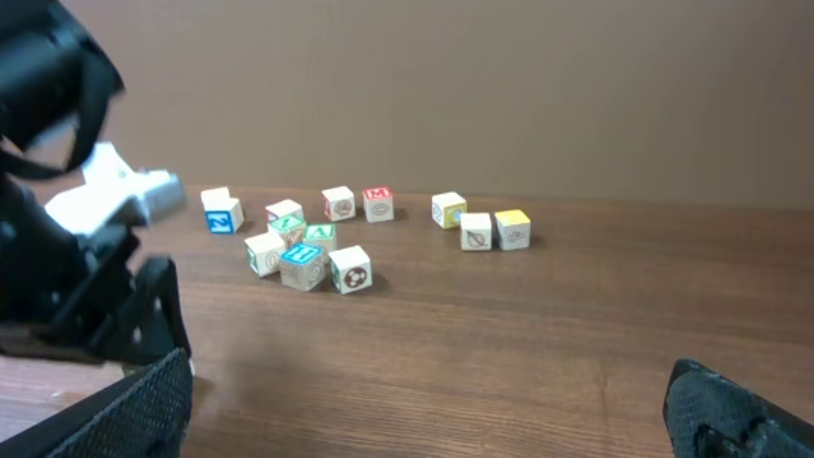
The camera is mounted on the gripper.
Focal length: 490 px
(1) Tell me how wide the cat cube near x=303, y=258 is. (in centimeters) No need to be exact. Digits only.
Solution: 4
